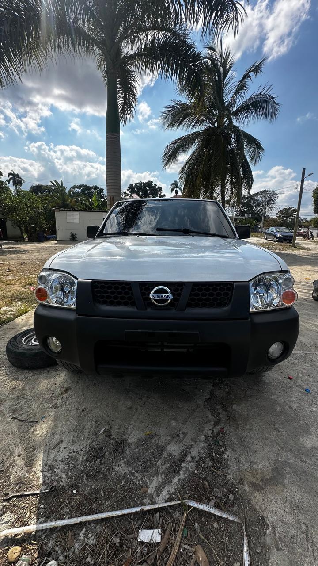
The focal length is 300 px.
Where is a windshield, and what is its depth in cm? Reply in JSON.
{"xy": [167, 218], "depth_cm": 316.9}
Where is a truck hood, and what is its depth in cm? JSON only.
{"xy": [164, 259], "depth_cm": 207.4}
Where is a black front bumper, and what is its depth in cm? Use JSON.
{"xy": [167, 343], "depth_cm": 195.2}
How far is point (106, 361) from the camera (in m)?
2.022
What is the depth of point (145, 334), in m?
1.888
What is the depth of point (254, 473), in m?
1.826
